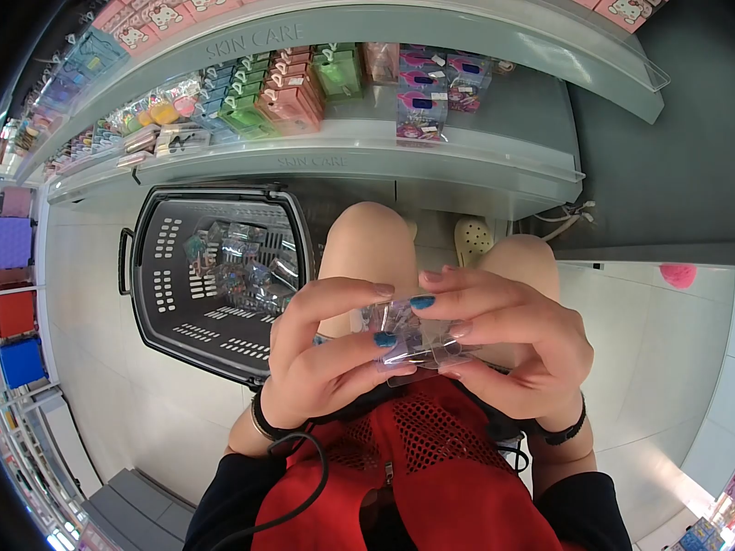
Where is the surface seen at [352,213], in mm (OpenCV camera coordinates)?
(-20, -78, 351)

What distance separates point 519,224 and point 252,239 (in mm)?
840

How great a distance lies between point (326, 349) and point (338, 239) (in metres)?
0.237

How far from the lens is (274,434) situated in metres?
0.237

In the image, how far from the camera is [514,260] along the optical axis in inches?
12.19

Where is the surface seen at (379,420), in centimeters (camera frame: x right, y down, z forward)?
(1.0, 16.2, 28.7)

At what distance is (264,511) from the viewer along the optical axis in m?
0.174

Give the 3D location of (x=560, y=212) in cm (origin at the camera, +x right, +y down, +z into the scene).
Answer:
(44.6, -15.3, 53.7)

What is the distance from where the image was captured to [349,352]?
0.128 metres

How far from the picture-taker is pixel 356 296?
0.145 m

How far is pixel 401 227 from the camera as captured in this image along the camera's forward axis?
1.180 ft

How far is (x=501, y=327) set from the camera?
0.114m

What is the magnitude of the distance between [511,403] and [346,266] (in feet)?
0.780

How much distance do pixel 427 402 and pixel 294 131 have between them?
467mm

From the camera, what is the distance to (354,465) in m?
0.240

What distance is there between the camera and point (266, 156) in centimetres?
46.7
